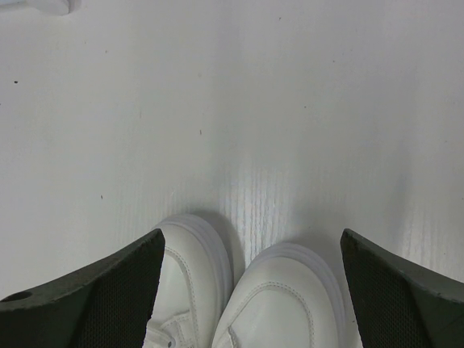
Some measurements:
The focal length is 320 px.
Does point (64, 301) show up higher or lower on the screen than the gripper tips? lower
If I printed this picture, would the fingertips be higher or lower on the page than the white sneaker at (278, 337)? higher
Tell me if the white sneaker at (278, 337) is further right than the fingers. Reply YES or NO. YES
